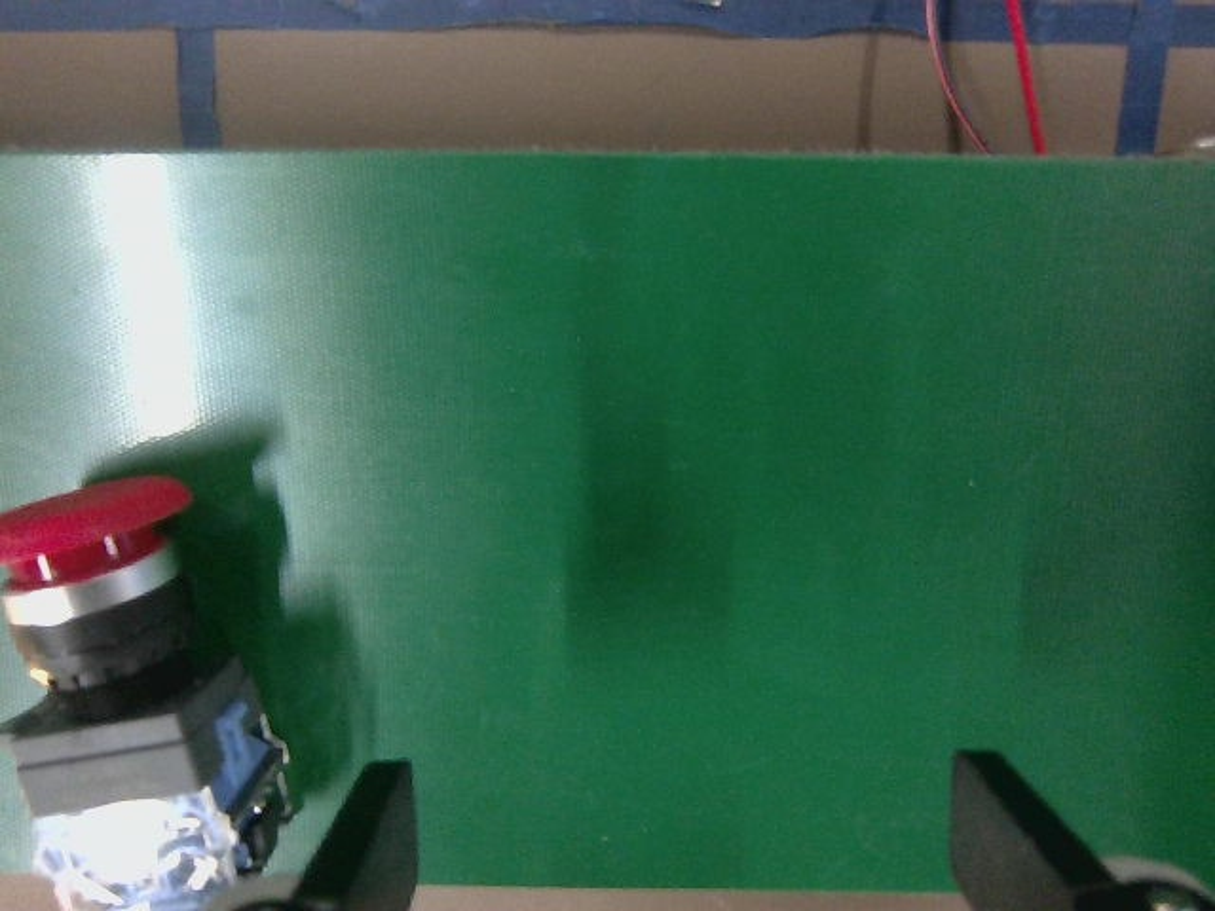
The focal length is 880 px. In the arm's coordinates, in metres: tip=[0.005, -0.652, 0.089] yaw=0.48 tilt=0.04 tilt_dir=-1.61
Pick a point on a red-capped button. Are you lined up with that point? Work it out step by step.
Red-capped button: at (65, 539)
Where the gripper would land: (671, 718)
Offset right in the picture ≈ -0.104 m
Offset up in the picture ≈ 0.046 m
Picture right, in the arm's axes = (cos(yaw), sin(yaw)) = (cos(0.48), sin(0.48)) = (0.887, 0.462)
Picture up, in the arm's axes = (-sin(yaw), cos(yaw)) = (-0.462, 0.887)
Move = offset right · picture right + offset up · picture up = -0.104 · (0.887, 0.462) + 0.046 · (-0.462, 0.887) = (-0.113, -0.007) m
Target = tip + move = (0.005, -0.652) + (-0.113, -0.007) = (-0.108, -0.659) m
Length of the move = √((-0.113)² + (-0.007)²) = 0.113 m
Lined up (within 0.02 m)? 0.113 ≥ 0.02, so no
